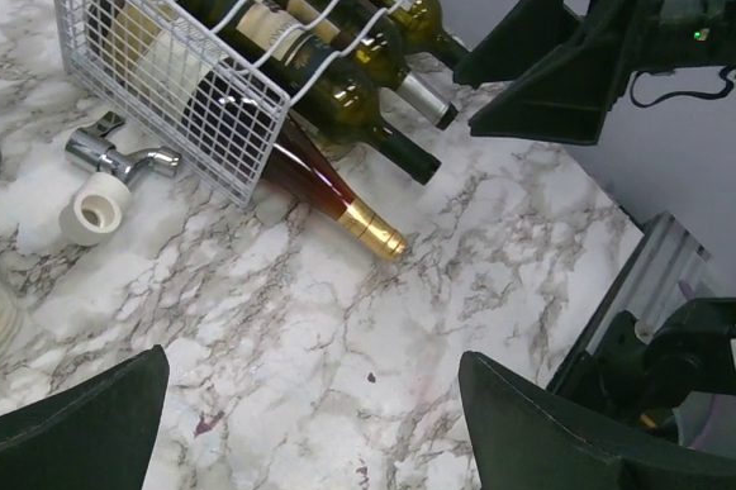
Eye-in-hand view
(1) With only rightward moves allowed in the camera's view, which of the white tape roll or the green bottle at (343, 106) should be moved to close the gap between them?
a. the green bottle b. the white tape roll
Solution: b. the white tape roll
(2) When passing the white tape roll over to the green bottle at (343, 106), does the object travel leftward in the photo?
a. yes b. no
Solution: b. no
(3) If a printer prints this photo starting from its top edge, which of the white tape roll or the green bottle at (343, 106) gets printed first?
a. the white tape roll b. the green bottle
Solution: b. the green bottle
